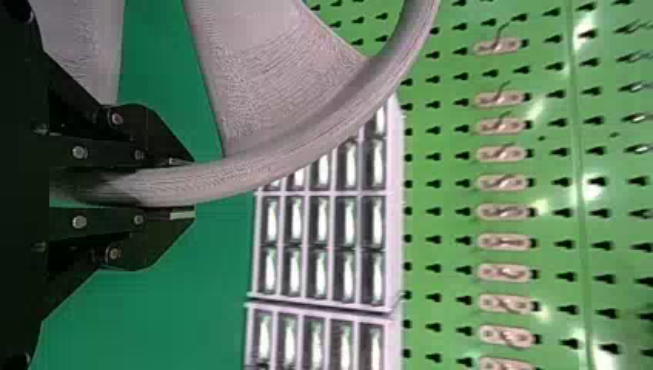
Query: Distance of the spot at (304, 278) from the lens? Answer in mm. Leave out the unit.
Result: 493
Query: If I'm looking through this camera, how far away is the spot at (601, 321)? Answer in mm. Leave out the unit.
Result: 487
Query: Looking at this photo, would you say the spot at (388, 239) is nearer to the camera than the spot at (411, 84)?
Result: yes
